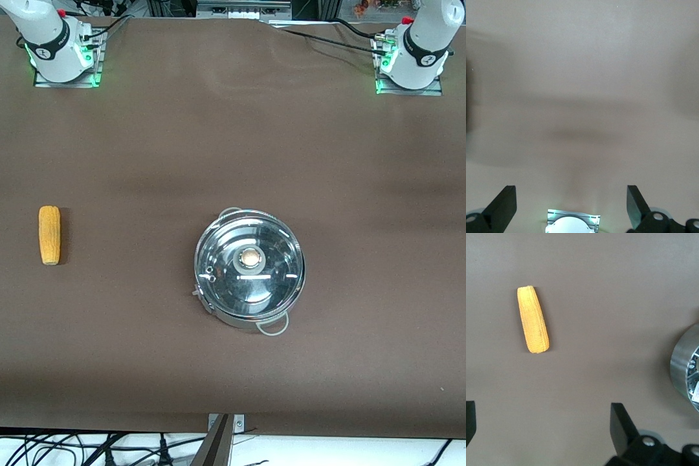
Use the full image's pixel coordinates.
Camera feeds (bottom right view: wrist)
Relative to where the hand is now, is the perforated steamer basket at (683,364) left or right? right
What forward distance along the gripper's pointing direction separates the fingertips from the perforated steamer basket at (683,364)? about 13.3 inches
